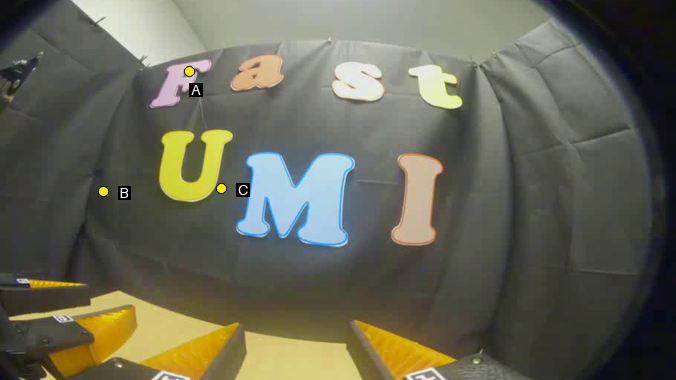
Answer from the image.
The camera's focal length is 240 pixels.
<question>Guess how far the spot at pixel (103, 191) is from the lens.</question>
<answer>27.2 inches.</answer>
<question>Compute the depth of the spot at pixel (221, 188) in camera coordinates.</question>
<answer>29.2 inches.</answer>
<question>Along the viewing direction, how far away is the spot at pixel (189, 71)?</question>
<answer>34.5 inches.</answer>
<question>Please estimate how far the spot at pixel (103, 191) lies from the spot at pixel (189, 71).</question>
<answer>30.9 inches.</answer>
